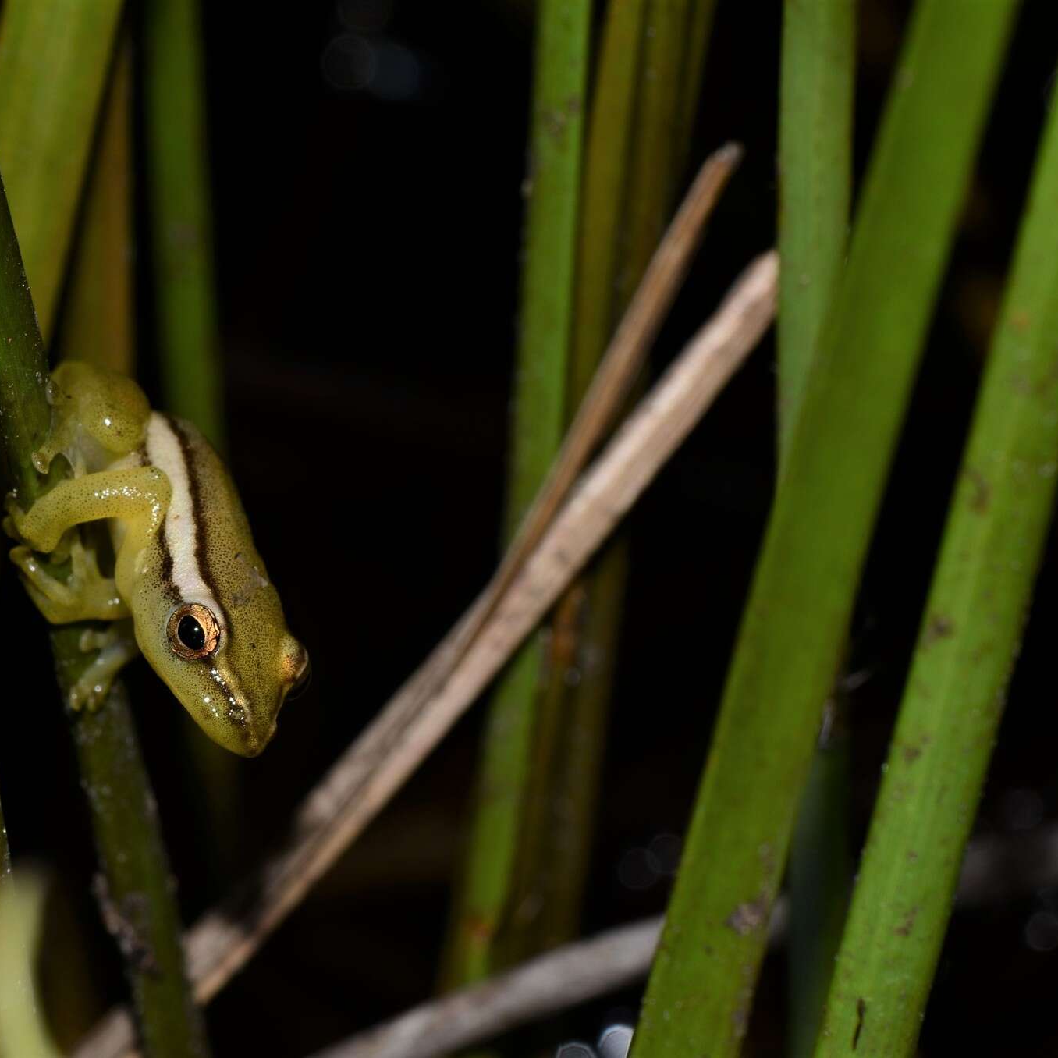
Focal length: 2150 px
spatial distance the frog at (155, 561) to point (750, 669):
4.0 centimetres
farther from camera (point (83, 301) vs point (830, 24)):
Point (83, 301)
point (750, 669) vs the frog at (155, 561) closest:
Point (750, 669)
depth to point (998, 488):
9.6 centimetres
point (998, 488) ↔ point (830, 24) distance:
2.7 centimetres
